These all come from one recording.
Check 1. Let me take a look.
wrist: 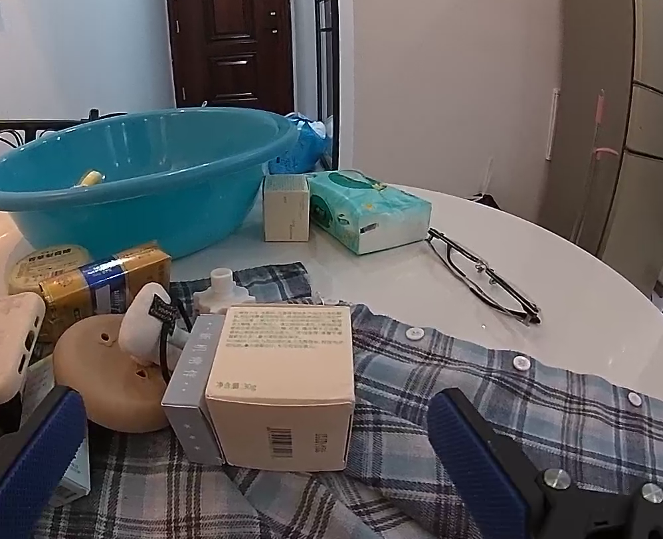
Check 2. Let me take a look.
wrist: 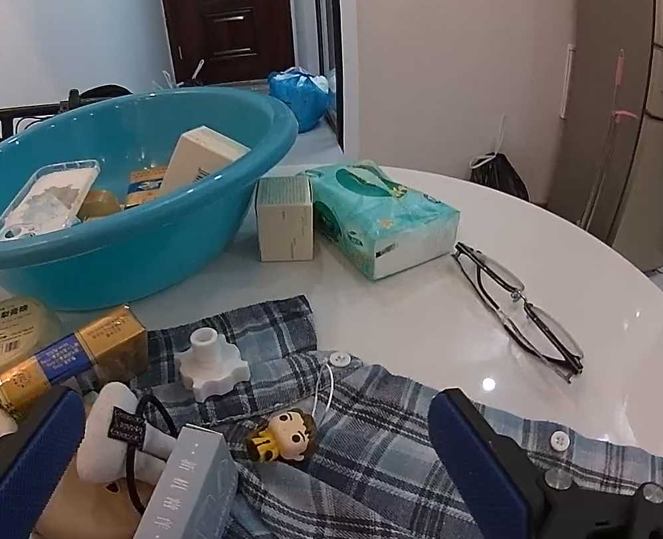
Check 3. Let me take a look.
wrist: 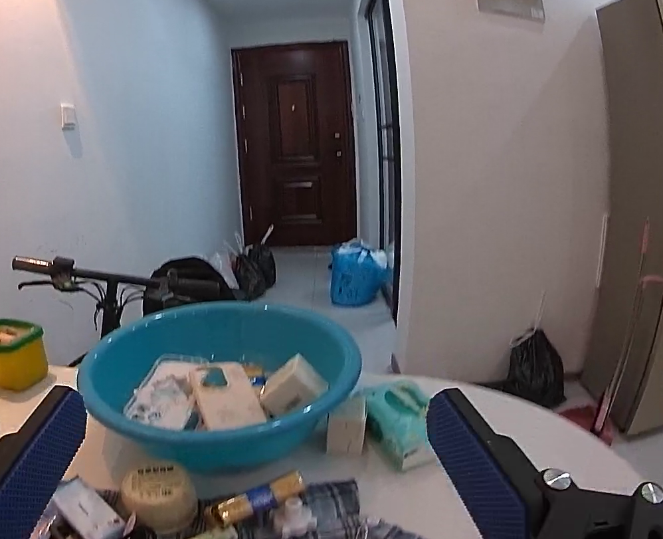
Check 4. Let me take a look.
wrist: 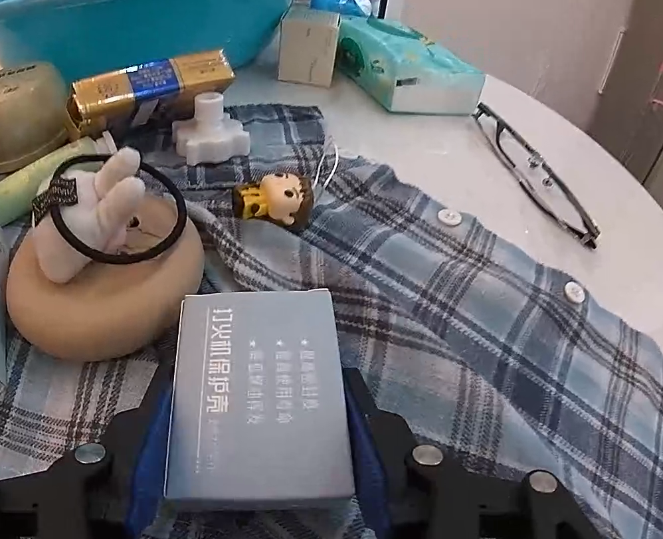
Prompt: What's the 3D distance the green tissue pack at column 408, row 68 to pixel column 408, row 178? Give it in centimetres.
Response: 9.0

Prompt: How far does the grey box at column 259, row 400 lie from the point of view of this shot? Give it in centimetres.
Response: 10.2

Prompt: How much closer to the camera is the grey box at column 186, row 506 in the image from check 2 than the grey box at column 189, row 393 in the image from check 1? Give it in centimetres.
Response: 3.4

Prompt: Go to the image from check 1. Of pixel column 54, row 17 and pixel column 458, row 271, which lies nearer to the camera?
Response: pixel column 458, row 271

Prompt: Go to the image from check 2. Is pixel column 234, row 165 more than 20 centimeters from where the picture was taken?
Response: Yes.

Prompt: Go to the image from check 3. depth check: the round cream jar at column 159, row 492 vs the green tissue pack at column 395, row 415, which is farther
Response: green tissue pack

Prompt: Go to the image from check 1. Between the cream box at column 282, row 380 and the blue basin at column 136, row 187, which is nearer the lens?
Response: cream box

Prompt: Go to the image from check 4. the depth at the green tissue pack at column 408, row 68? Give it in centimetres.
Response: 25.4

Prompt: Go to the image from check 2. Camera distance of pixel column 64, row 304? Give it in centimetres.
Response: 23.6

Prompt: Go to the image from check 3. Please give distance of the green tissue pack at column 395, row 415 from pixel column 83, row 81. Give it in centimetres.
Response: 157.9

